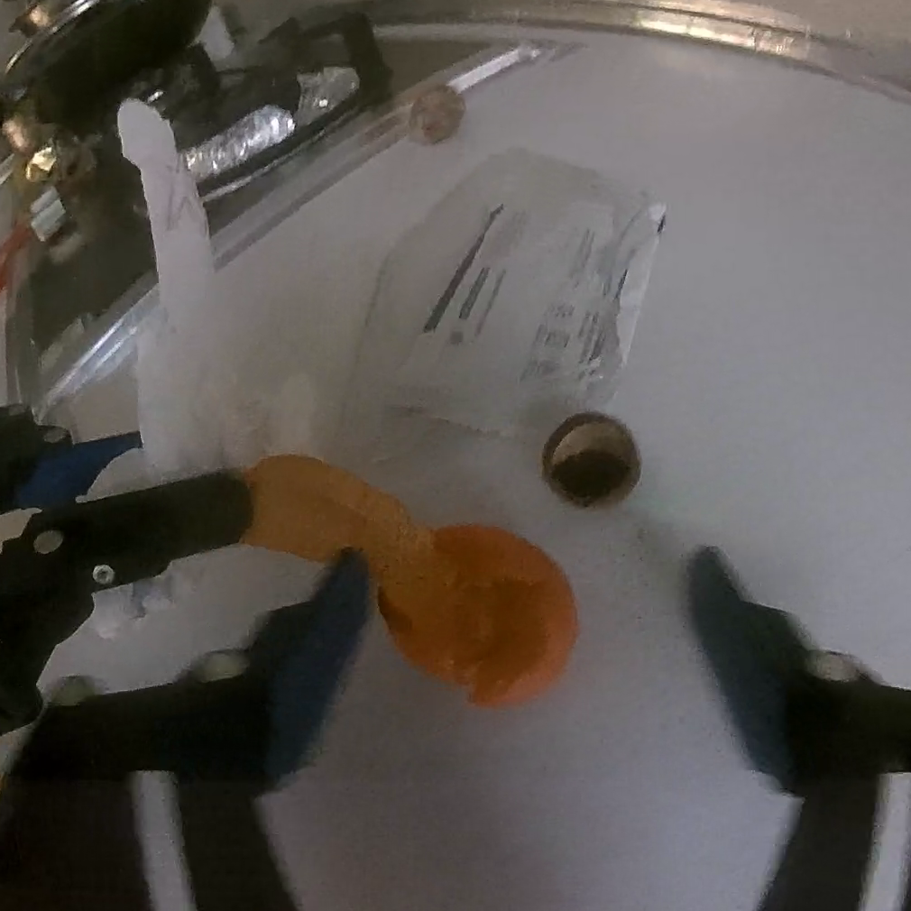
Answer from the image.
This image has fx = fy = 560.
Please work out how wide the brown shell is.
(A) 5.1 cm
(B) 2.3 cm
Answer: B
Tell me which of the white counter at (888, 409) and the orange peel sits nearer to the lens.
(A) the white counter
(B) the orange peel
Answer: B
What is the depth value of the brown shell?
(A) 26.9 cm
(B) 13.2 cm
(C) 6.5 cm
Answer: B
